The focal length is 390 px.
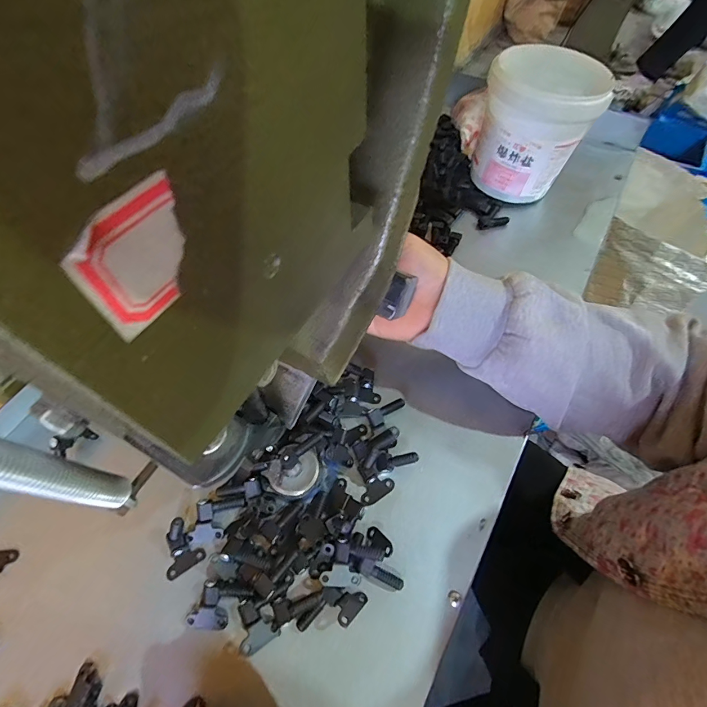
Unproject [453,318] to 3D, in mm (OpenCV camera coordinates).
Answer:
(78, -27, 299)

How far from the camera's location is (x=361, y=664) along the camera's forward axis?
0.862 feet

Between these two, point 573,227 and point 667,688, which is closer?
point 667,688

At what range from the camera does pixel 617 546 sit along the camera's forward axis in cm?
27.2

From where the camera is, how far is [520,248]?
458 mm

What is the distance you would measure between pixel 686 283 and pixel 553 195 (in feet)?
0.904

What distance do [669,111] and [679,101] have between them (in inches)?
2.00

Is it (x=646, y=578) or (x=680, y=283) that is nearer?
(x=646, y=578)

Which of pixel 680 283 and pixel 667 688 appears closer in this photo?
pixel 667 688

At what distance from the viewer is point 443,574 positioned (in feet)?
0.947

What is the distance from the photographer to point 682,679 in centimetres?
19.1

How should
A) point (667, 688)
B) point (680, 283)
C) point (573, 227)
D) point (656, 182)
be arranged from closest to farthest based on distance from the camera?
point (667, 688) → point (573, 227) → point (680, 283) → point (656, 182)

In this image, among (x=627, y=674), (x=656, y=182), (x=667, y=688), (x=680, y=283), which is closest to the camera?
(x=667, y=688)

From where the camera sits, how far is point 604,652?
240mm

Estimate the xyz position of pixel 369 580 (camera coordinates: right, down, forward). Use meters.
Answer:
(0.012, 0.166, 0.282)

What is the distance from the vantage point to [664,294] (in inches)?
23.22

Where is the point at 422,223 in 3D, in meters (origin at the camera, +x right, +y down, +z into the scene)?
(0.081, -0.153, 0.457)

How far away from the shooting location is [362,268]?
6.21 inches

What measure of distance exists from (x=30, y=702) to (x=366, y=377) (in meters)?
0.321

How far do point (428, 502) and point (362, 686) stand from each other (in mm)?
128

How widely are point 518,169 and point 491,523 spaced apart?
0.377 metres

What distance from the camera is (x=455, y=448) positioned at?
0.329 m

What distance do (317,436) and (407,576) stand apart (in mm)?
123
